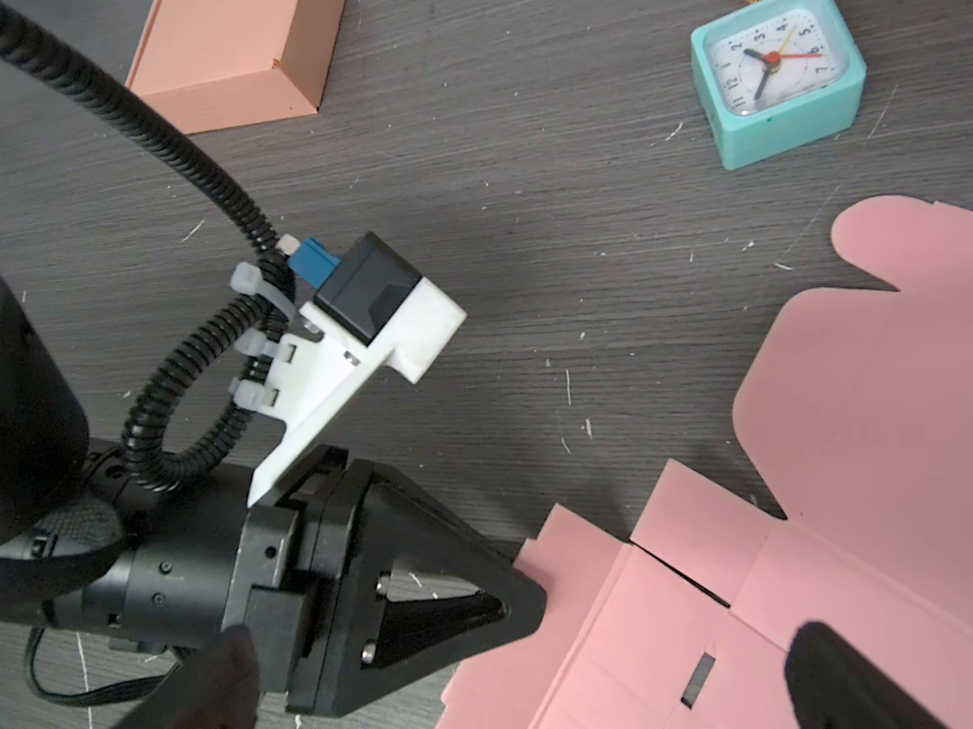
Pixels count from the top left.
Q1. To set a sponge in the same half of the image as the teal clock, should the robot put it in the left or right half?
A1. right

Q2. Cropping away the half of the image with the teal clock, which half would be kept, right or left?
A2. left

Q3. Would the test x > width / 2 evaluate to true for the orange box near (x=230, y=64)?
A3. no

